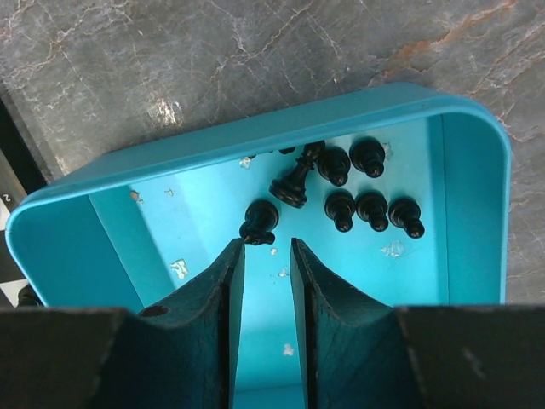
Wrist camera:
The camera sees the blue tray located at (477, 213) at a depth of 13.3 cm.
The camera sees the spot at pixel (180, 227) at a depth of 18.4 cm.
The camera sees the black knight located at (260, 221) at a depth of 16.2 cm.
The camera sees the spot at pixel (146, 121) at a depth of 16.2 cm.
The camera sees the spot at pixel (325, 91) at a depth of 15.2 cm.
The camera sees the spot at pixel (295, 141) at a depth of 10.3 cm.
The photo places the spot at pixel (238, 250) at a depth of 12.8 cm.
